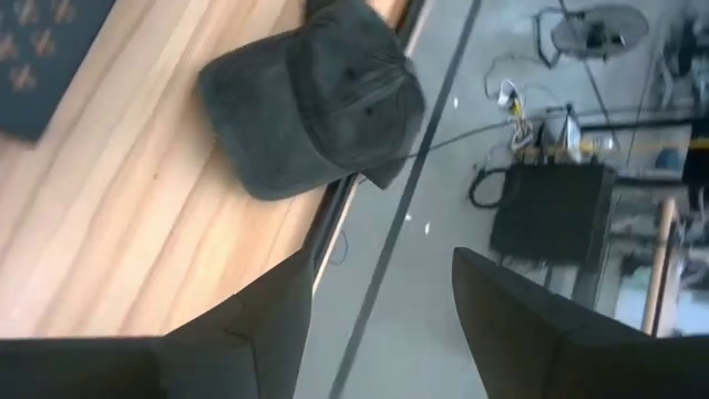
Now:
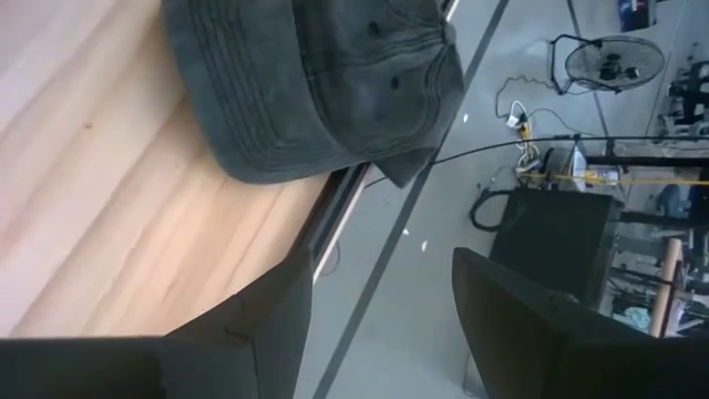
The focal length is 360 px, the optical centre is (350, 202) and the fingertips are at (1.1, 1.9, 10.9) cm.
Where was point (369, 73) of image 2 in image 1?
[348, 111]
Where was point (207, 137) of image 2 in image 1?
[236, 172]
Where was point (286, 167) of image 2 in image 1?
[292, 186]
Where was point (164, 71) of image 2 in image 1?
[201, 129]
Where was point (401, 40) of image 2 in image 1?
[371, 79]
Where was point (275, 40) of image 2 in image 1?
[277, 100]
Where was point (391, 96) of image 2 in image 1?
[367, 124]
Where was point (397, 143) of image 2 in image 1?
[375, 158]
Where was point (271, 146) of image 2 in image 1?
[281, 173]
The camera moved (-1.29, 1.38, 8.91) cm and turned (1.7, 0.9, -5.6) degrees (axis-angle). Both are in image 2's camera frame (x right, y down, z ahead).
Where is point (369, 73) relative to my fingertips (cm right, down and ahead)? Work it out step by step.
Same point in image 1: (348, 111)
Lens distortion: small
Corrected for the turn = (348, 111) rotated by (-1.7, -0.9, 5.6) degrees = (351, 122)
Parallax in y = 122 - 73 = 49 px
Pixels from centre = 122 - 202 = -80 px
Depth = (focal length × move down - pixels from centre × move ahead) / parallax = (360 × 1.38 - (-80) × 8.91) / 49 = (496.8 - (-712.8)) / 49 = 1209.6 / 49 = 24.7 cm
Right of the camera = (x - centre x) × depth / focal length = (369 - 350) × 24.7 / 360 = 1.3 cm
Down from the camera = (y - centre y) × depth / focal length = (73 - 202) × 24.7 / 360 = -8.9 cm
Offset = (right, down, depth) - fingertips = (1.3, -8.9, 24.7) - (1.1, 1.9, 10.9) = (0.2, -10.8, 13.8) cm
If I closed now, would that point be between the fingertips? no
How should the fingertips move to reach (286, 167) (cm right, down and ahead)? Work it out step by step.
Same point in image 1: (292, 186)
Lens distortion: small
Corrected for the turn = (292, 186) rotated by (-1.7, -0.9, 5.6) degrees = (288, 191)
Parallax in y = 191 - 167 = 24 px
Pixels from centre = 191 - 202 = -11 px
Depth = (focal length × move down - pixels from centre × move ahead) / parallax = (360 × 1.38 - (-11) × 8.91) / 24 = (496.8 - (-98.01)) / 24 = 594.81 / 24 = 24.8 cm
Right of the camera = (x - centre x) × depth / focal length = (286 - 350) × 24.8 / 360 = -4.4 cm
Down from the camera = (y - centre y) × depth / focal length = (167 - 202) × 24.8 / 360 = -2.4 cm
Offset = (right, down, depth) - fingertips = (-4.4, -2.4, 24.8) - (1.1, 1.9, 10.9) = (-5.5, -4.3, 13.9) cm
If I closed now, would that point be between the fingertips? no
